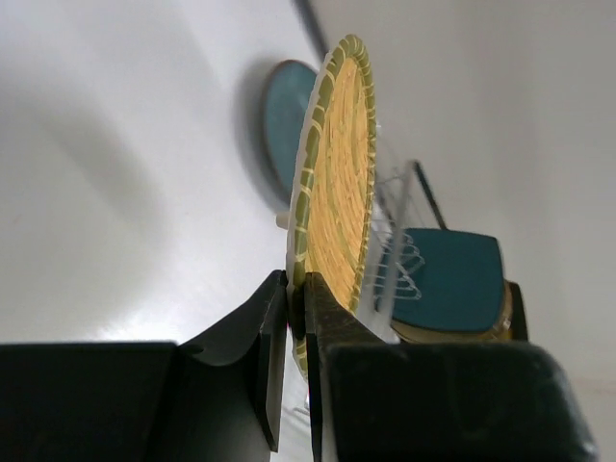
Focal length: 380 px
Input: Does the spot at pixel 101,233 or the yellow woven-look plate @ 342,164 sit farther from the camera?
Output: The spot at pixel 101,233
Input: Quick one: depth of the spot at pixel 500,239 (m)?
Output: 0.737 metres
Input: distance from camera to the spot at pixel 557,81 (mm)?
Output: 528 millimetres
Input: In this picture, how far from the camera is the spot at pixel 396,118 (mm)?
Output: 649 millimetres
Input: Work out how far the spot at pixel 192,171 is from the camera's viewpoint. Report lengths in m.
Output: 0.352 metres
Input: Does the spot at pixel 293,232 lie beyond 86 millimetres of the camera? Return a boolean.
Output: True
